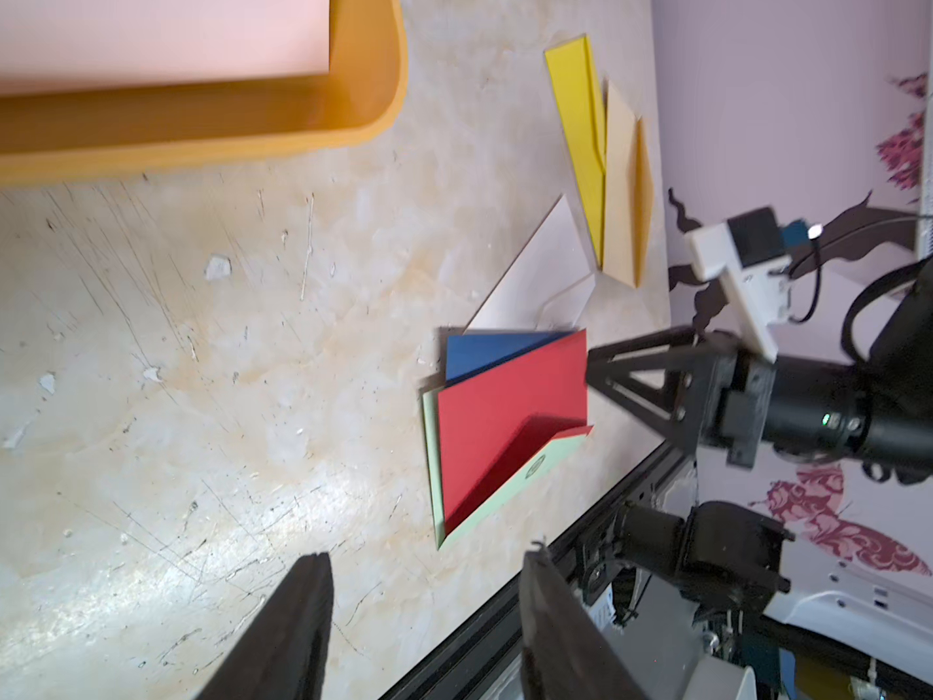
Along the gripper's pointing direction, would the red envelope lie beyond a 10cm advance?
yes
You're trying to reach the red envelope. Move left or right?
Pretty sure it's right.
